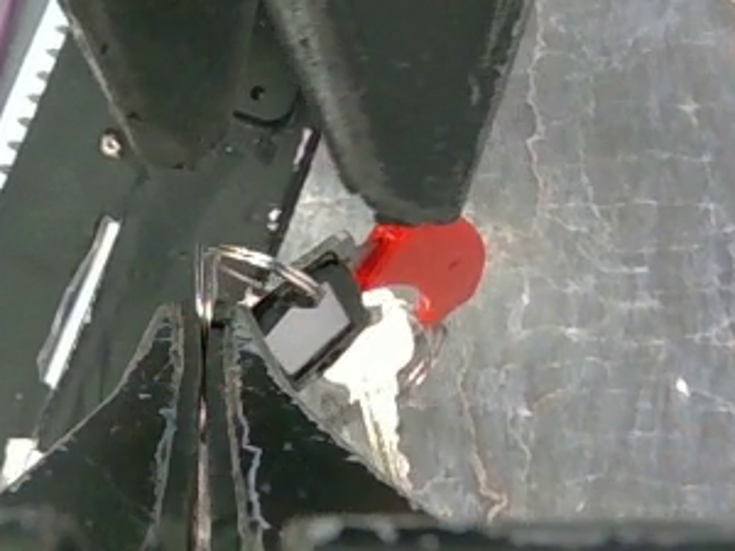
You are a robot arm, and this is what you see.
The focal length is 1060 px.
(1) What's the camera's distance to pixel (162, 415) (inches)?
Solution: 4.0
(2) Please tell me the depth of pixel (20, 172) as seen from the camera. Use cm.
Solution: 42.6
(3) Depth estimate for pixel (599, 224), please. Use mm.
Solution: 427
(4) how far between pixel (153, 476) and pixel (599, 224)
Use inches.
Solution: 14.1
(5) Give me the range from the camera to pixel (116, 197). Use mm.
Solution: 424
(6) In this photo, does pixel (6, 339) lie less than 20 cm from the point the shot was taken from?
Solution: nope
